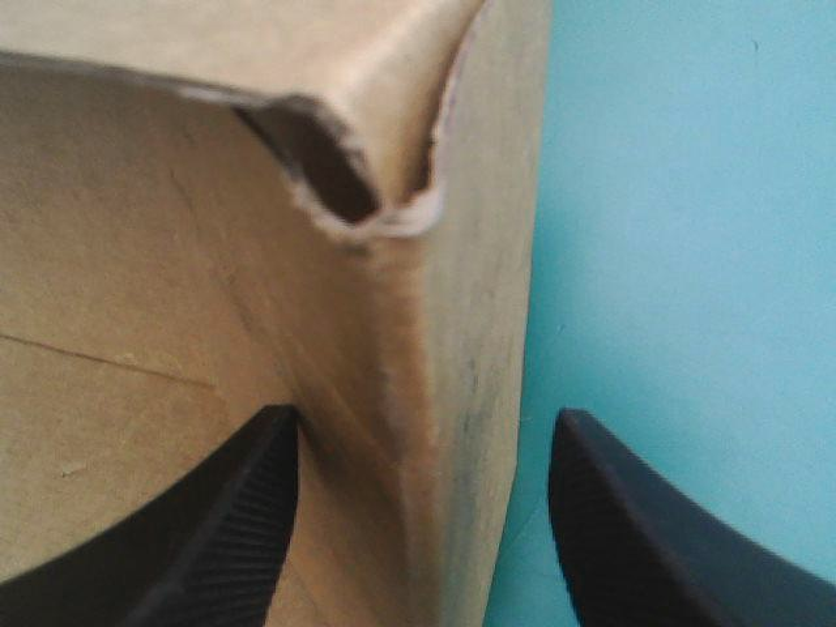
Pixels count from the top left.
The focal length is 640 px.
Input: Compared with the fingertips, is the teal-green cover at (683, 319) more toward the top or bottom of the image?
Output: top
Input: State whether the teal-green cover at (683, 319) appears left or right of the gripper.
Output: right
